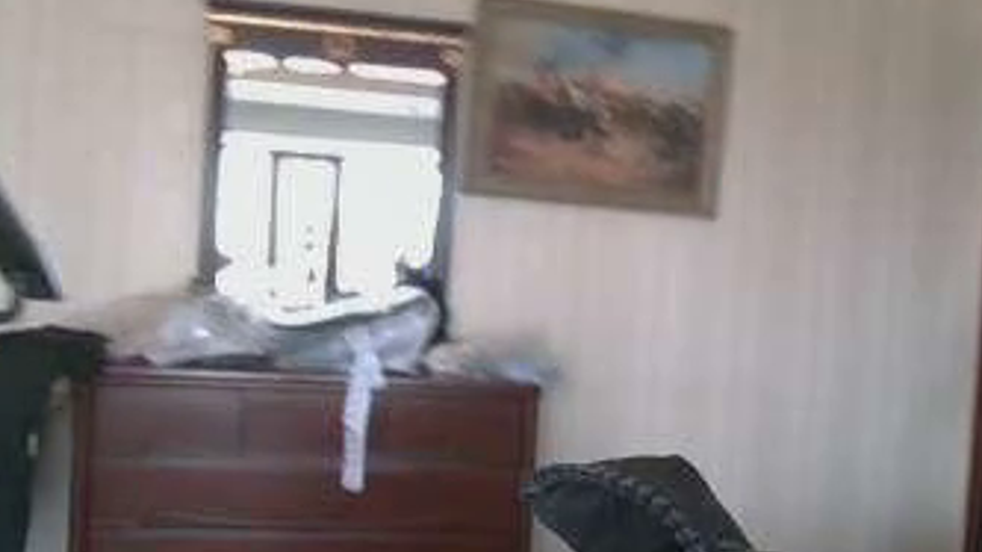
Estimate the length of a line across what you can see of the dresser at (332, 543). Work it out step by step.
Physical size: about 114.8 cm
Endpoints: (72, 534), (525, 551)
Size in pixels = sqrt((525 - 72)^2 + (551 - 534)^2) = 453 px
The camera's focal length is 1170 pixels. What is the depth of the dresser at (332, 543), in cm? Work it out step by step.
Distance from the camera = focal length * physical size / size in pixels = 1170 * 114.8 / 453 = 296.5 cm
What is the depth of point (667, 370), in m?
3.736
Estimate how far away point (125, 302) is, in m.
3.025
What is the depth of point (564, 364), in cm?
365.7
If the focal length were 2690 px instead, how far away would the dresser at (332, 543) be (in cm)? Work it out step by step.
Distance from the camera = focal length * physical size / size in pixels = 2690 * 114.8 / 453 = 681.7 cm
